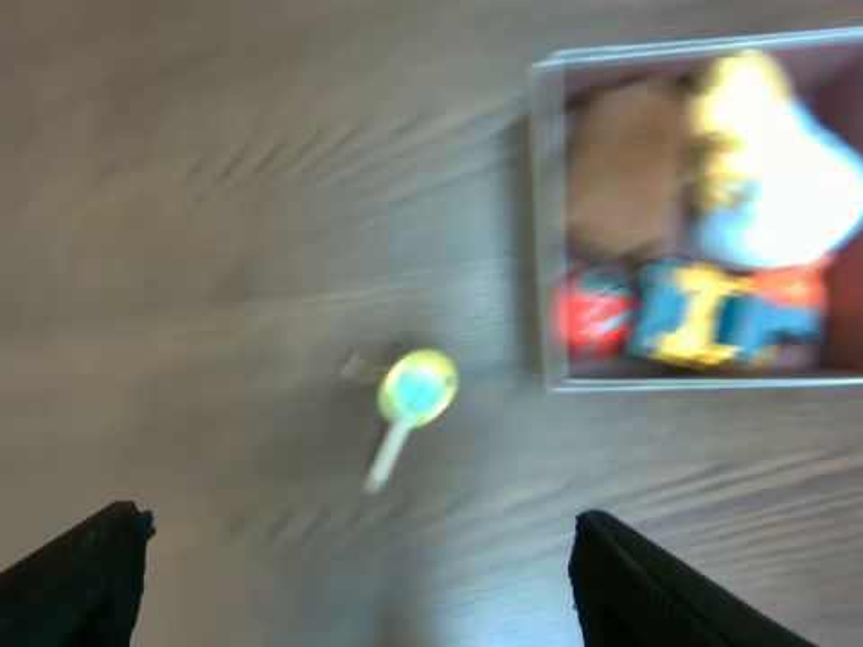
is a 10 cm opening between the fingers too small for the brown soft toy?
no
The brown soft toy is where the container seen at (856, 65) has to end up. Which way does it move, left or right?
left
